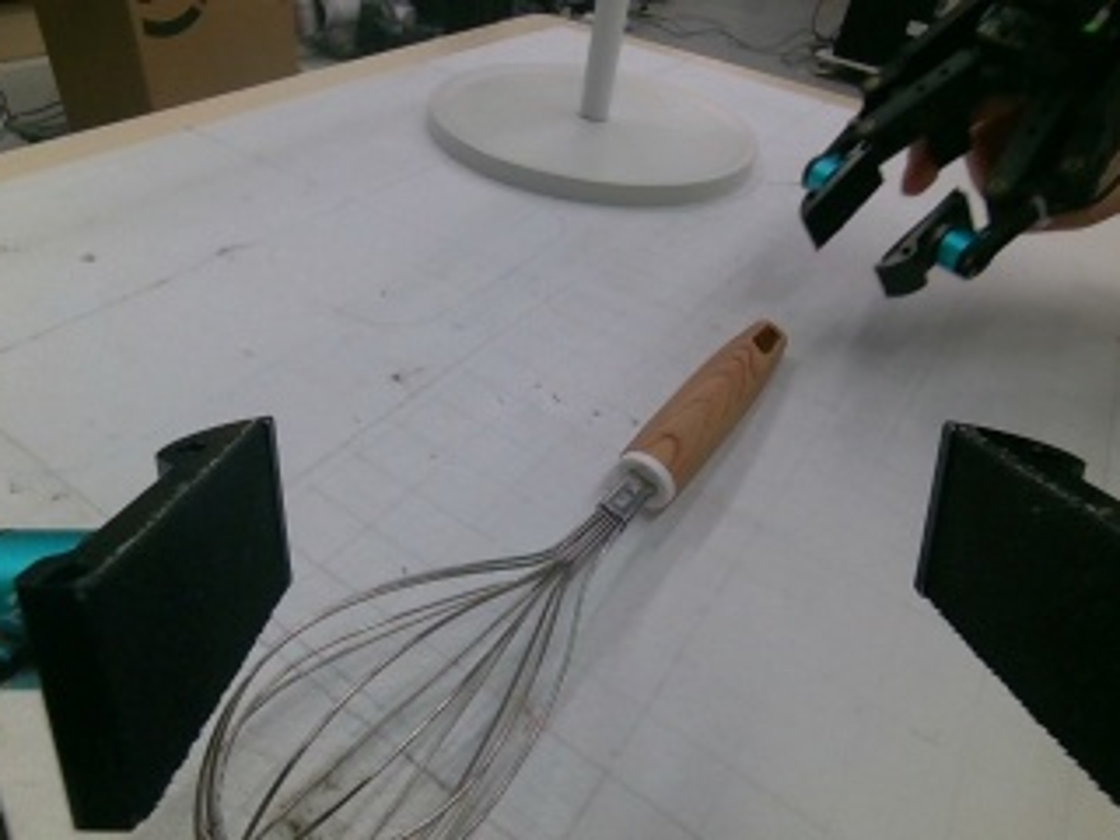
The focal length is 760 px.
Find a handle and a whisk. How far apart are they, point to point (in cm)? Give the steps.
Handle: pixel (670, 449), depth ≈ 23.6 cm
Whisk: pixel (383, 722), depth ≈ 18.2 cm
Offset in the image plane ≈ 10.1 cm
Depth offset = 23.6 - 18.2 = 5.4 cm
Total distance = sqrt(offset in the image plane^2 + depth offset^2) = sqrt(10.1^2 + 5.4^2) = 11.5 cm
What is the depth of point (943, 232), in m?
0.274
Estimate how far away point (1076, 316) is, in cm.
37.9
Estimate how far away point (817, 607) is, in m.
0.222
